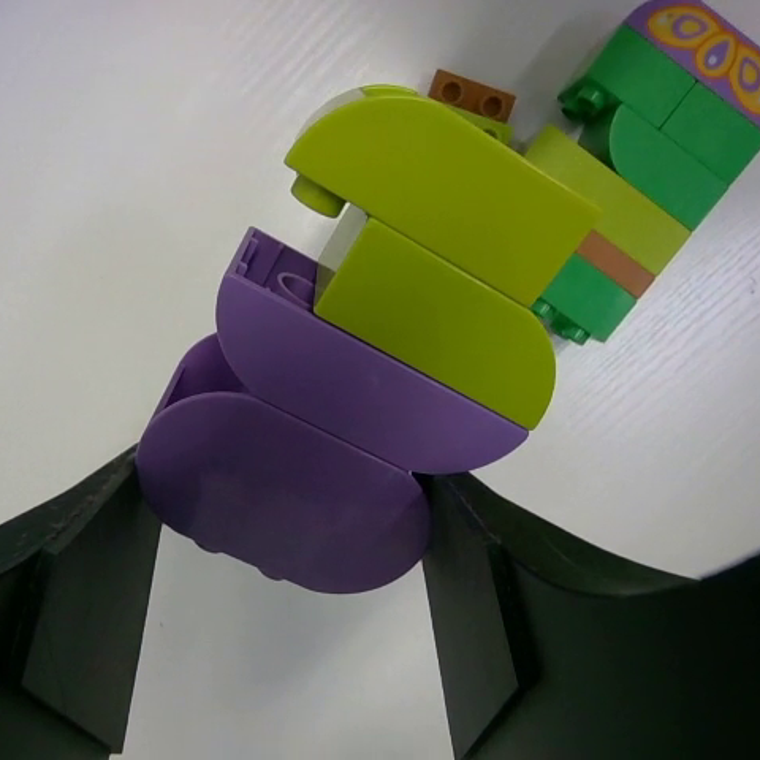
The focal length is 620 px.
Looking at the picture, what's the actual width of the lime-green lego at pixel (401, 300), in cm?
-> 1.8 centimetres
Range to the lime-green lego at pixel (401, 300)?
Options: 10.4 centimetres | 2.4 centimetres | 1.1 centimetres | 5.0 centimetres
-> 10.4 centimetres
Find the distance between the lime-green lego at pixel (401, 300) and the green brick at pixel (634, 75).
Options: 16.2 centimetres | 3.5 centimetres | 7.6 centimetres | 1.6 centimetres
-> 16.2 centimetres
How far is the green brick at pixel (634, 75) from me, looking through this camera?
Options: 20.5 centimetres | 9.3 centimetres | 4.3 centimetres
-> 20.5 centimetres
